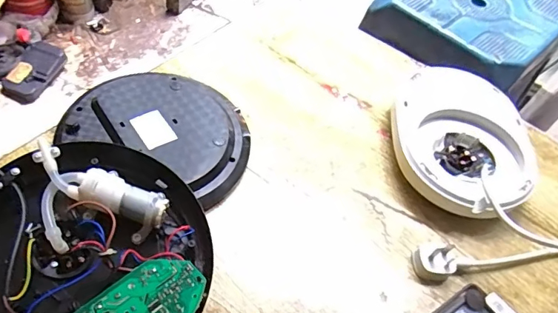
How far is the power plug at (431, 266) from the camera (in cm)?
44.7
